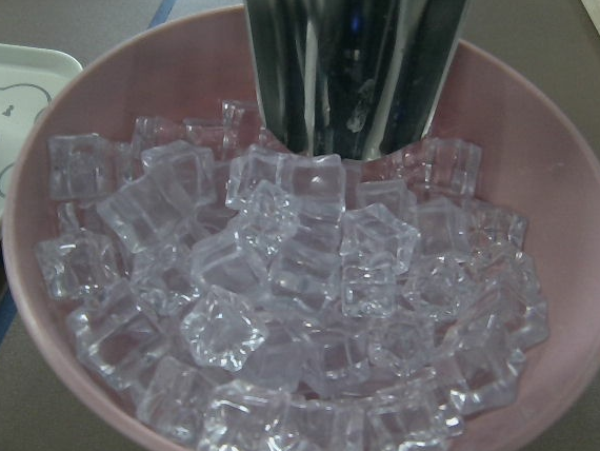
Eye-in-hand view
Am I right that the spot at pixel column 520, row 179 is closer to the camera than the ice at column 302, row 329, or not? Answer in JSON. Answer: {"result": false}
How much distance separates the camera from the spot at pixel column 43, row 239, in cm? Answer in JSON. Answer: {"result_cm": 15.6}
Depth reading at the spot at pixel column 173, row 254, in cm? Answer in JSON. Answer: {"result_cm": 17.4}
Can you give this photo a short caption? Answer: A pink bowl full of clear ice-like cubes with a shiny metal object reaching in from above.
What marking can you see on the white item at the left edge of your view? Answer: thin dark curved lines
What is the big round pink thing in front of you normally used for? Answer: holding or mixing things
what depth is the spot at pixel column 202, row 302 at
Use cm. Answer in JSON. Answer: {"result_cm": 16.5}
